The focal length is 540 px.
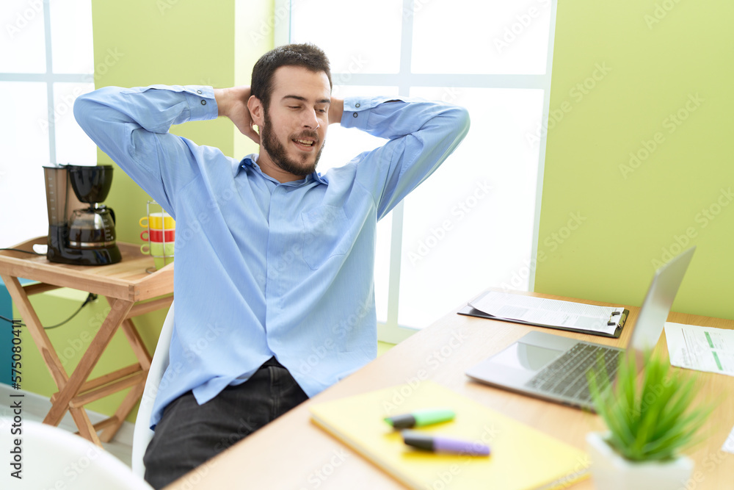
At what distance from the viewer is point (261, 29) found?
220cm

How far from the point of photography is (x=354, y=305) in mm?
1465

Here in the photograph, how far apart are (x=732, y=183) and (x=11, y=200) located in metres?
3.39

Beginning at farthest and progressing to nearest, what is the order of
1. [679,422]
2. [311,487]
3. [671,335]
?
[671,335]
[311,487]
[679,422]

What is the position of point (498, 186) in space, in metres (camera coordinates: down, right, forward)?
(-0.22, 0.48, 1.98)

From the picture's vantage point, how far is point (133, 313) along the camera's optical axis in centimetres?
208

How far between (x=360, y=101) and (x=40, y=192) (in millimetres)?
2175

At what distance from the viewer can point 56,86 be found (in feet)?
9.06

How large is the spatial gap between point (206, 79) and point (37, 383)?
178 centimetres

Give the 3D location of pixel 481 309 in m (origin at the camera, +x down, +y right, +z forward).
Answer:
(0.17, 0.30, 1.42)

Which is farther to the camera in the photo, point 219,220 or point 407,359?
point 219,220

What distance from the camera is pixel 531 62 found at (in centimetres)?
188

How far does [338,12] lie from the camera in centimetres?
216

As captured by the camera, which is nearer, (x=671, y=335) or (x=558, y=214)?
(x=671, y=335)

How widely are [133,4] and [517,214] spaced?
1.78 metres

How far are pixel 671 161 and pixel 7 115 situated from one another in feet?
10.6

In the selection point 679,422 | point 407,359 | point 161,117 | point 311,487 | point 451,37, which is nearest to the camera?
point 679,422

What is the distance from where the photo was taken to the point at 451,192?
205 centimetres

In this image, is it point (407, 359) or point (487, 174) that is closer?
point (407, 359)

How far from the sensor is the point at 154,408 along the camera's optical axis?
1.24 meters

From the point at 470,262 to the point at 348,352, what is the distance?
81 centimetres

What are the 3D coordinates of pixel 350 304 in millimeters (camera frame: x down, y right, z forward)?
(162, -45, 1462)

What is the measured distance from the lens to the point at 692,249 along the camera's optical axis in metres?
1.01
